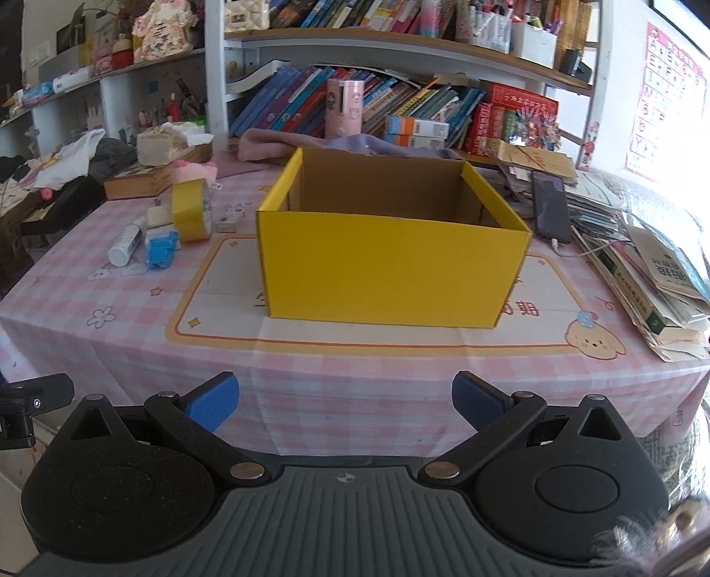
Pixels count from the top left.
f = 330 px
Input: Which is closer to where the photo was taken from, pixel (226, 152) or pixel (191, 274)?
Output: Pixel (191, 274)
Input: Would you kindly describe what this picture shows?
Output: A yellow box stands on a table with a pink checked cloth, with shelves of books behind it, papers and a phone to the right, and black gripper jaws with blue pads in the foreground.
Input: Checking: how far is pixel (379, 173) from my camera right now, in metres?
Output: About 0.445 metres
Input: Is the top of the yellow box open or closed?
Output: Open
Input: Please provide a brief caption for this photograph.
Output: A robotic gripper faces a yellow box on a cluttered table.
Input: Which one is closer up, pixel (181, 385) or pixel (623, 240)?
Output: Pixel (181, 385)
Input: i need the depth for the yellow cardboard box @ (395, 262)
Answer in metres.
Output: About 0.285 metres
